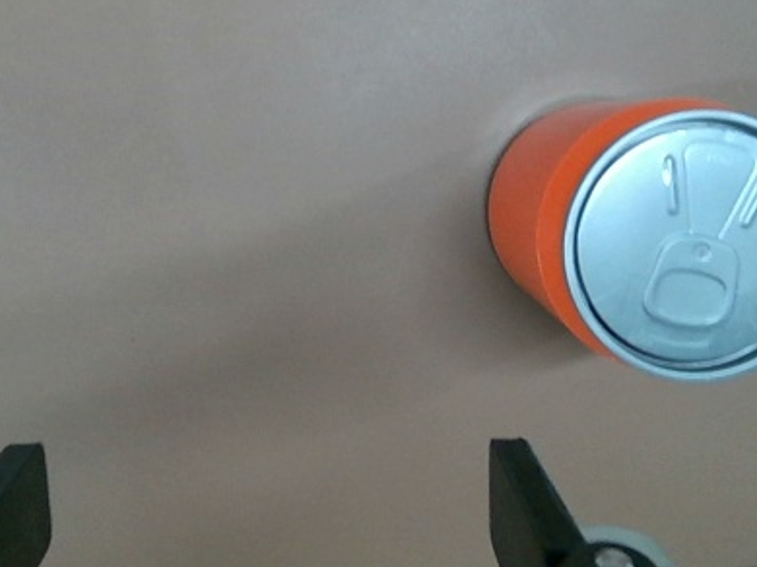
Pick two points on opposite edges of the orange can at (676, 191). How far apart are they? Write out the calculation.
True size ≈ 16.7 cm
Endpoints: (614, 356), (711, 102)
Apparent size = √((711 − 614)² + (356 − 102)²) = 272 px
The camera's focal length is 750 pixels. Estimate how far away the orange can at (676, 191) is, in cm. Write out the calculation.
Distance from the camera = focal length × true size / apparent size = 750 × 16.7 / 272 = 46.0 cm
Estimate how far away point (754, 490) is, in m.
0.671
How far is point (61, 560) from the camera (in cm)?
70.6
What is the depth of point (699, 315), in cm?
46.3
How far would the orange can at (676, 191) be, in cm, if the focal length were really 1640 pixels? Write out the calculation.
Distance from the camera = focal length × true size / apparent size = 1640 × 16.7 / 272 = 100.7 cm
